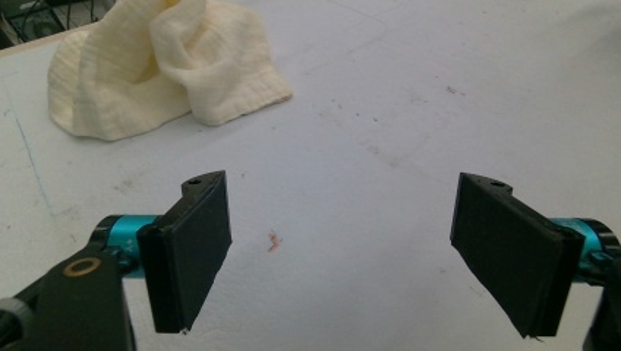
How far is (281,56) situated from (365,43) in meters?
0.09

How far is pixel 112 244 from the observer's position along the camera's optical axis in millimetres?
75

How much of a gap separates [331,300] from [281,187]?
7.5 cm

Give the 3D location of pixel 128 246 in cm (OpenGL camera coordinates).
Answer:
(-4.3, -1.7, -7.5)

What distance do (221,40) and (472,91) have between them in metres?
0.20

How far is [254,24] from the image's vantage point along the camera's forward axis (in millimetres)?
269

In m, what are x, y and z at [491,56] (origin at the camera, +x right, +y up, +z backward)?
(0.167, 0.110, -0.291)

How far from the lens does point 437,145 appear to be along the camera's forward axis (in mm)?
217

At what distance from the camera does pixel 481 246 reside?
0.09 meters

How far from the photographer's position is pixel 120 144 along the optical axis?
231 mm

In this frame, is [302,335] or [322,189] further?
[322,189]

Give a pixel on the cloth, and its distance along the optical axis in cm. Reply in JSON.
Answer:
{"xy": [160, 66], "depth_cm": 22.7}

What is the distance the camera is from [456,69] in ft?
0.91

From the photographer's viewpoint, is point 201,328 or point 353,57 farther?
point 353,57

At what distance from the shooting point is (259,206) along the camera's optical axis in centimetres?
18.8

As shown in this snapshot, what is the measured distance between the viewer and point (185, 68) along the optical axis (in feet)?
0.74

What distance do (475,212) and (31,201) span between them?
24.7 centimetres
